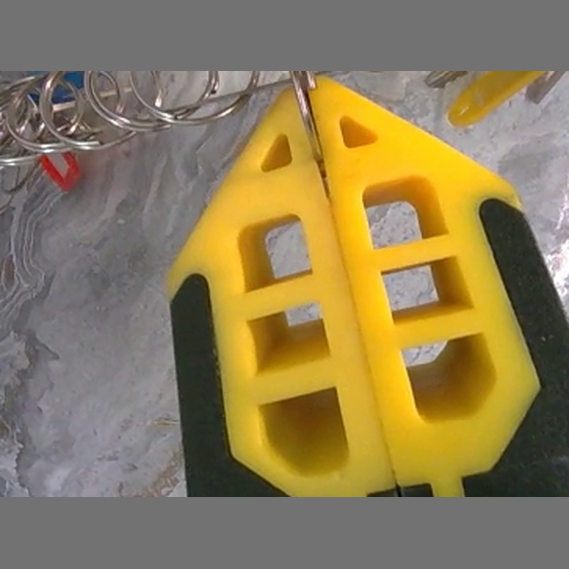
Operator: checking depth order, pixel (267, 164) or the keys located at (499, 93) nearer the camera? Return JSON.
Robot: {"estimate": "pixel (267, 164)"}
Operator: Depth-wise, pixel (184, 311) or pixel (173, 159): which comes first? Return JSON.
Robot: {"estimate": "pixel (184, 311)"}
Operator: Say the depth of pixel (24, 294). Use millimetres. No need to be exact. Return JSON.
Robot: {"estimate_mm": 262}
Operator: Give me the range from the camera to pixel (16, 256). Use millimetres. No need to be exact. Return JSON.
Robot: {"estimate_mm": 255}
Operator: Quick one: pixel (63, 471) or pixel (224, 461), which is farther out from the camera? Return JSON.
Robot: {"estimate": "pixel (63, 471)"}
